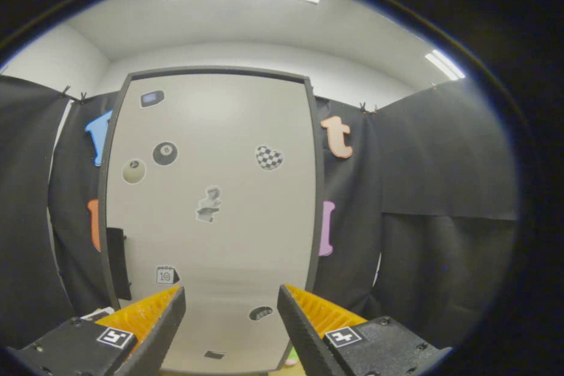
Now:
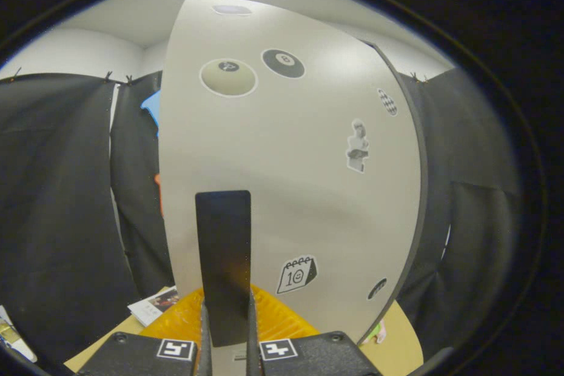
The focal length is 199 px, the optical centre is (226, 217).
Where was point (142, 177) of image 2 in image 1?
[77, 202]
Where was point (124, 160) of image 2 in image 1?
[62, 181]
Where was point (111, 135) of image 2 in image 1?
[54, 154]
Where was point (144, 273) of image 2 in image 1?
[77, 294]
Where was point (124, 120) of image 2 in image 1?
[68, 141]
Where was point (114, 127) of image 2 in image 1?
[58, 146]
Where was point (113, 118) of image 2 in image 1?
[58, 136]
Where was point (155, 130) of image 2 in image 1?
[94, 155]
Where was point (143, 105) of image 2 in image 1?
[88, 127]
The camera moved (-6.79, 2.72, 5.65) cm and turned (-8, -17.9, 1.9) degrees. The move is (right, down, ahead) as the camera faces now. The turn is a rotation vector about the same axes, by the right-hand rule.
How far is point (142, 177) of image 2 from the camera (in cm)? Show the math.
Match in image 1: (77, 202)
Lens distortion: too large to triangulate
Depth ≈ 91.9 cm
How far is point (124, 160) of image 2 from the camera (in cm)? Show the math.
Match in image 1: (62, 181)
Lens distortion: too large to triangulate
Depth ≈ 90.3 cm
